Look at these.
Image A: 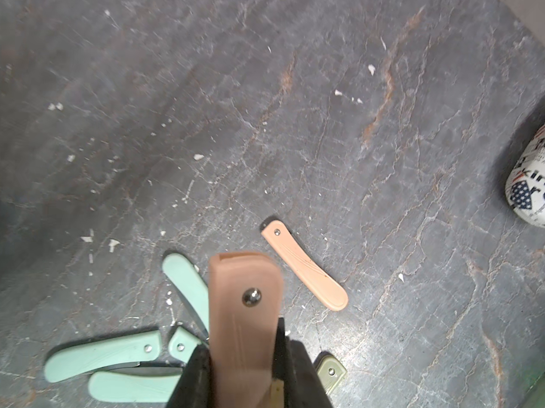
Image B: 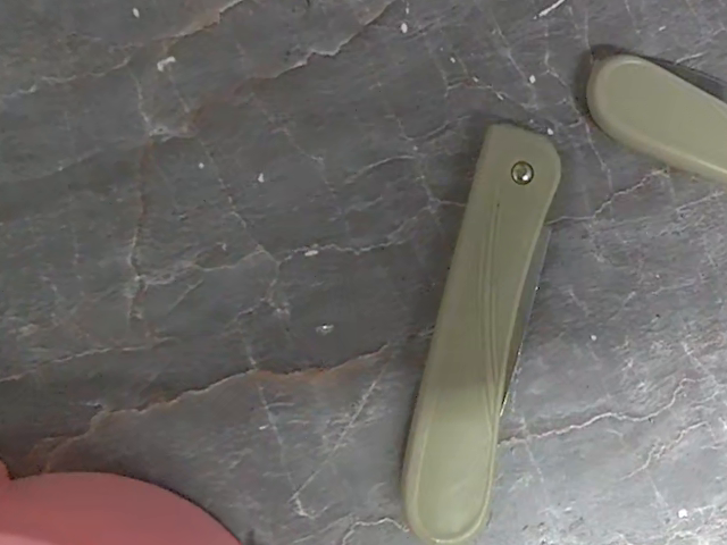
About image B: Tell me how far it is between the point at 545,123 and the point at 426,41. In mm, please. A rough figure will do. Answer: 39 millimeters
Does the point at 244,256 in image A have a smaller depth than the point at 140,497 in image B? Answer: yes
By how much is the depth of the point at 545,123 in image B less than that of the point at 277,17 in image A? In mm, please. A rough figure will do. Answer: 107 millimeters
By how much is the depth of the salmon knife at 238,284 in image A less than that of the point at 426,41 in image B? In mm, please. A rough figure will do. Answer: 133 millimeters
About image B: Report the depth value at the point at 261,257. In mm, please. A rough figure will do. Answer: 220 millimeters
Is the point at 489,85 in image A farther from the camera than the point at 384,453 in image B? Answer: yes
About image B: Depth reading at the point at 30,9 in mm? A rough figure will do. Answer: 230 millimeters
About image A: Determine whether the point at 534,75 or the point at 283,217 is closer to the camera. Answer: the point at 283,217
